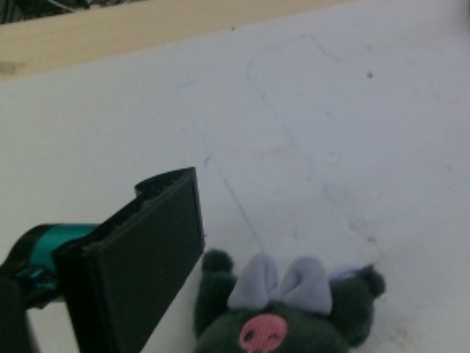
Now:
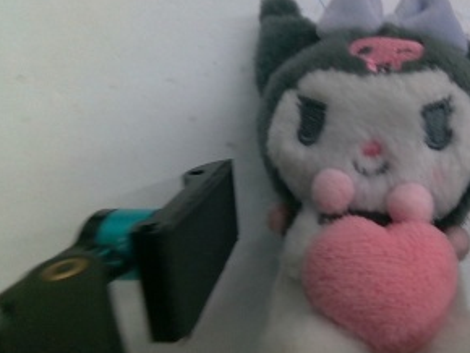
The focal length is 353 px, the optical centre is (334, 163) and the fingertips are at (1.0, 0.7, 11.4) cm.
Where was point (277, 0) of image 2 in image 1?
[215, 258]
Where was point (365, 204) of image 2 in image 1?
out of view
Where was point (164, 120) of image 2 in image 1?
out of view
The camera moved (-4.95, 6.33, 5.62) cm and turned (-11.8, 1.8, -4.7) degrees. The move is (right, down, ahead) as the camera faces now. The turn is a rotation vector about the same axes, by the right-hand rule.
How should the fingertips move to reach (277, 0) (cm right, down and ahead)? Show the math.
In image 1: (215, 258)
Lens distortion: small
Without the rotation = (215, 258) rotated by (11.8, -1.8, 4.7) degrees = (202, 174)
Disparity in y = 174 − 0 = 174 px
Pixels from centre = 174 − 163 = 11 px
Depth = (focal length × move down − pixels from centre × move ahead) ÷ disparity = (353 × 6.33 − 11 × 5.62) ÷ 174 = (2234.49 − 61.82) ÷ 174 = 2172.67 ÷ 174 = 12.5 cm
Right of the camera = (x − centre x) × depth ÷ focal length = (277 − 334) × 12.5 ÷ 353 = -2.0 cm
Down from the camera = (y − centre y) × depth ÷ focal length = (0 − 163) × 12.5 ÷ 353 = -5.8 cm
Offset = (right, down, depth) − fingertips = (-2.0, -5.8, 12.5) − (1.0, 0.7, 11.4) = (-3.0, -6.5, 1.1) cm
Would closing now pinch that exact spot? no
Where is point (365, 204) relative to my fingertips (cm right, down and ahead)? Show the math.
In image 1: out of view, so can't triangulate
Depth ≈ 7.2 cm
Right of the camera = (x − centre x) × depth ÷ focal length = (365 − 334) × 7.2 ÷ 353 = 0.6 cm
Down from the camera = (y − centre y) × depth ÷ focal length = (204 − 163) × 7.2 ÷ 353 = 0.8 cm
Offset = (right, down, depth) − fingertips = (0.6, 0.8, 7.2) − (1.0, 0.7, 11.4) = (-0.4, 0.1, -4.2) cm
Would closing now pinch that exact spot? maybe
